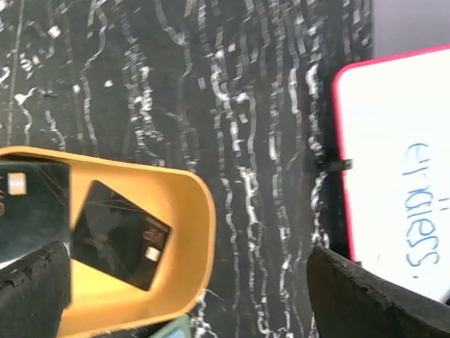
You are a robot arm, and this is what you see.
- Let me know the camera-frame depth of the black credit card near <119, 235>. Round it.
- 12 in
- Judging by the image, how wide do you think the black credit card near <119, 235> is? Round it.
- 2 in
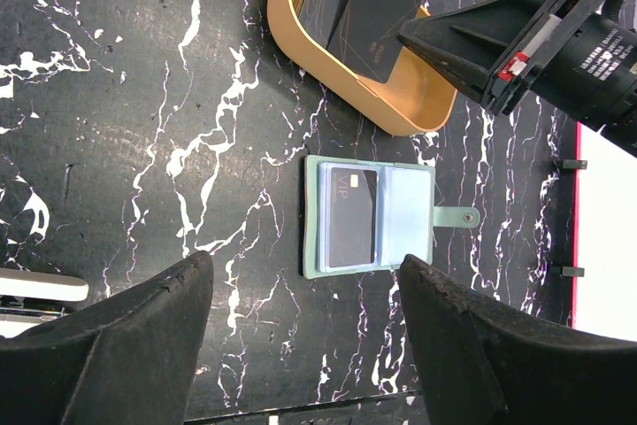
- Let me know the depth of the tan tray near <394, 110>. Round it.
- 13 in
